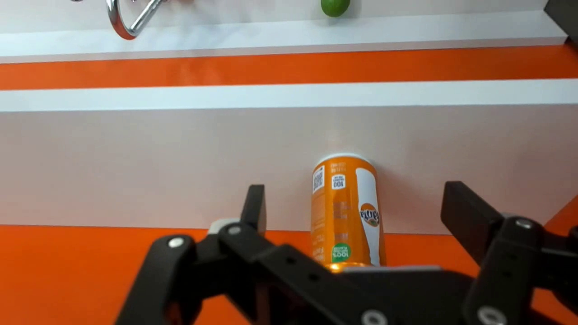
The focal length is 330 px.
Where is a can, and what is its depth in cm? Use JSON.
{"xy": [348, 245], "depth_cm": 23.0}
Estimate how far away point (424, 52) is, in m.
0.640
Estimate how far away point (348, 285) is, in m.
0.079
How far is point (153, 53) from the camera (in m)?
0.684
